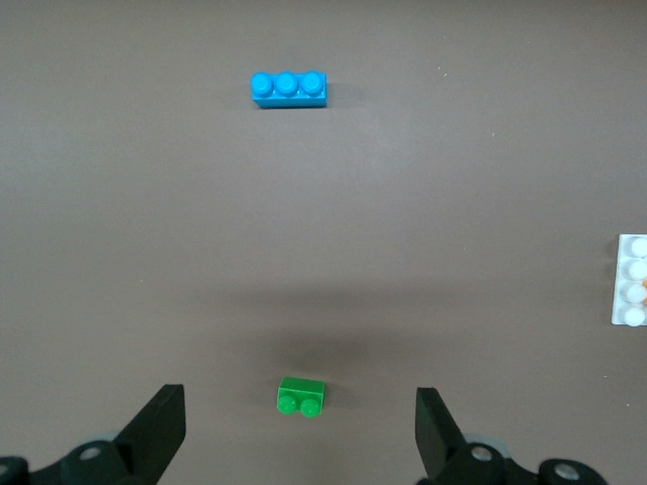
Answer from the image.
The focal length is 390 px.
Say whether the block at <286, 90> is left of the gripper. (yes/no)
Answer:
yes
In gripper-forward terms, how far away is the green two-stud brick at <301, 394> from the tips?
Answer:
36.6 centimetres
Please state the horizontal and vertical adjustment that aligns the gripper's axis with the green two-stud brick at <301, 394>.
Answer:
left by 2.5 centimetres / down by 17.6 centimetres
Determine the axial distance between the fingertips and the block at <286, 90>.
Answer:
33.7 centimetres
